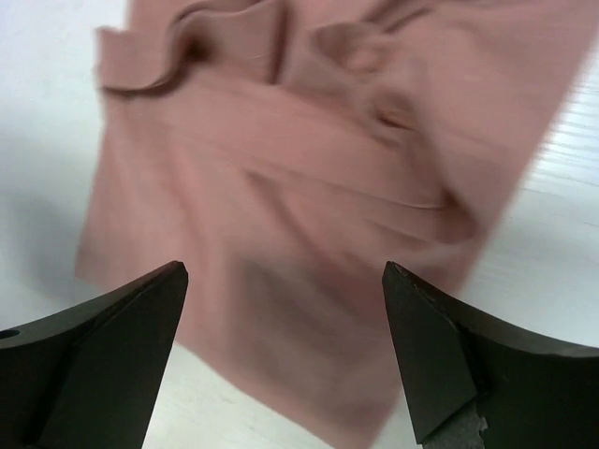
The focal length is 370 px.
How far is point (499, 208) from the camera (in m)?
0.173
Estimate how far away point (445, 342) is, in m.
0.088
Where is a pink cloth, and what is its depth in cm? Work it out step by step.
Location: (329, 139)
Opposite edges: (119, 32), (487, 235)
Apparent size = sqrt((487 - 119)^2 + (235 - 32)^2) = 420 px
Actual size ≈ 23.7 cm
Distance from the camera = focal length * actual size / apparent size = 370 * 23.7 / 420 = 20.9 cm
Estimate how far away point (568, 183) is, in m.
0.162
